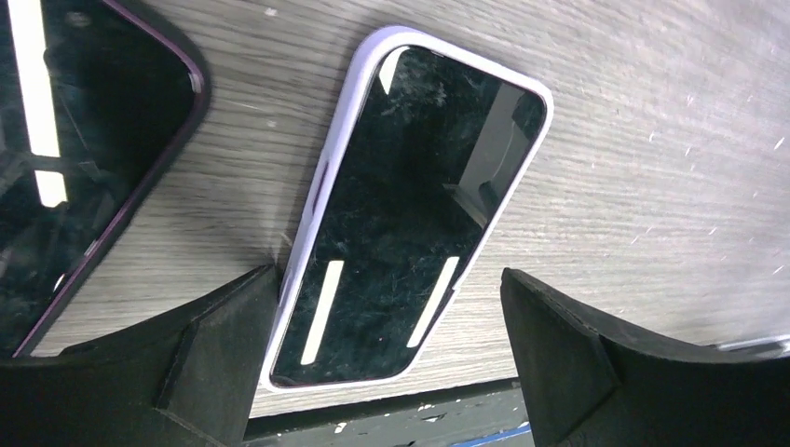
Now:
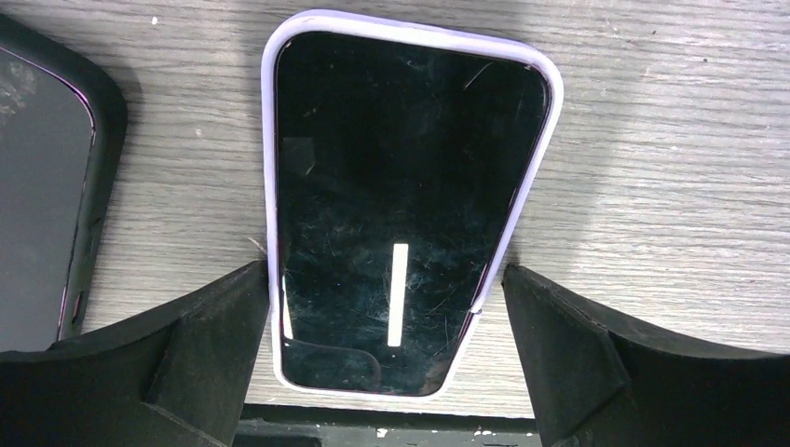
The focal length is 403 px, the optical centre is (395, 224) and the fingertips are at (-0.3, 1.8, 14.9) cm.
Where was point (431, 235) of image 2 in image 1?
[444, 222]
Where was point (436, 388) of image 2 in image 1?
[403, 368]
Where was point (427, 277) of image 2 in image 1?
[429, 261]
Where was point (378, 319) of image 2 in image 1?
[379, 304]
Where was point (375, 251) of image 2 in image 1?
[398, 238]
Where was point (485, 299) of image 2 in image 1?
[463, 281]
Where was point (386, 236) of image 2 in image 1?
[411, 224]
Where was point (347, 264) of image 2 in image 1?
[371, 251]
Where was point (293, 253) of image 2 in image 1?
[327, 243]
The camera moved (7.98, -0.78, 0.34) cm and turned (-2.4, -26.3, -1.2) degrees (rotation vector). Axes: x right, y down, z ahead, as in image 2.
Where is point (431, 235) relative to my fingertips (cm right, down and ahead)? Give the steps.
In image 1: (444, 222)
Lens distortion: small
Corrected for the turn = (444, 222) rotated by (2.4, 26.3, 1.2) degrees = (659, 206)
Disparity in x = 659 - 431 = 228 px
Pixels from centre = 659 - 395 = 264 px
Depth = (focal length · move right - pixels from centre · move ahead) / disparity = (403 · 7.98 - 264 · 0.34) / 228 = (3215.94 - 89.76) / 228 = 3126.18 / 228 = 13.7 cm
Right of the camera = (x - centre x) · depth / focal length = (431 - 395) · 13.7 / 403 = 1.2 cm
Down from the camera = (y - centre y) · depth / focal length = (235 - 224) · 13.7 / 403 = 0.4 cm
From the fingertips = (right, down, depth) - fingertips = (1.2, 0.4, 13.7) - (-0.3, 1.8, 14.9) = (1.5, -1.4, -1.2) cm
Between the fingers? no
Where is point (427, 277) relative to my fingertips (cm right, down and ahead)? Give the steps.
In image 1: (429, 261)
Lens distortion: small
Corrected for the turn = (429, 261) rotated by (2.4, 26.3, 1.2) degrees = (637, 251)
Disparity in x = 637 - 427 = 210 px
Pixels from centre = 637 - 395 = 242 px
Depth = (focal length · move right - pixels from centre · move ahead) / disparity = (403 · 7.98 - 242 · 0.34) / 210 = (3215.94 - 82.28) / 210 = 3133.66 / 210 = 14.9 cm
Right of the camera = (x - centre x) · depth / focal length = (427 - 395) · 14.9 / 403 = 1.2 cm
Down from the camera = (y - centre y) · depth / focal length = (277 - 224) · 14.9 / 403 = 2.0 cm
From the fingertips = (right, down, depth) - fingertips = (1.2, 2.0, 14.9) - (-0.3, 1.8, 14.9) = (1.5, 0.2, 0.0) cm
Between the fingers? yes
